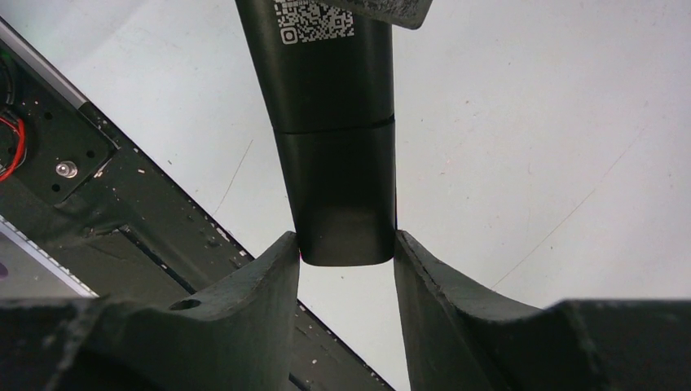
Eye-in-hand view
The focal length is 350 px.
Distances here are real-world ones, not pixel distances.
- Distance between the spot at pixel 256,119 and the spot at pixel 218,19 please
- 8.2 centimeters
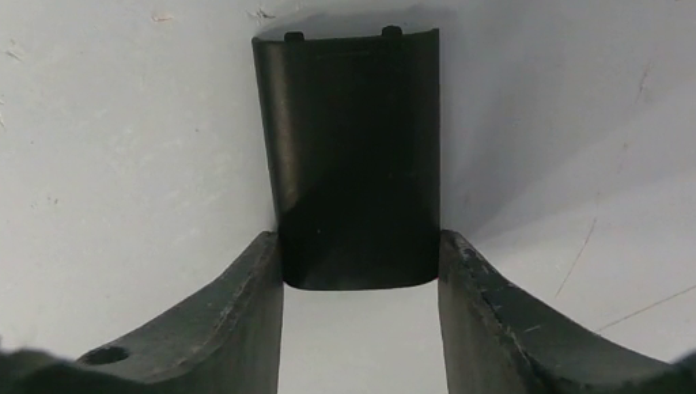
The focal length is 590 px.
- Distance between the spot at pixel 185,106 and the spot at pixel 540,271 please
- 10.1 centimeters
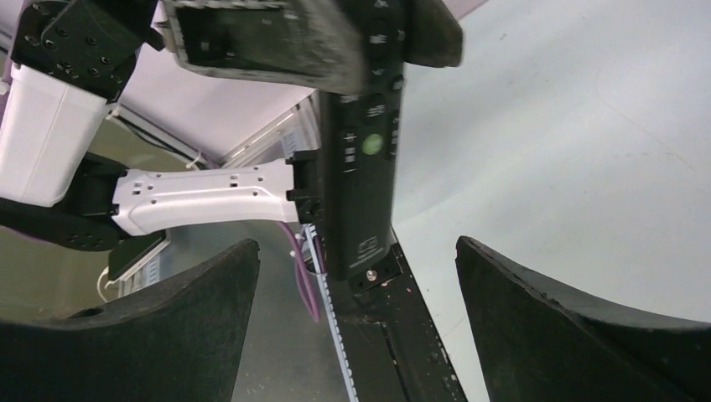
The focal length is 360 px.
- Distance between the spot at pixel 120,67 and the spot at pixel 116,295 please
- 67.4 centimeters
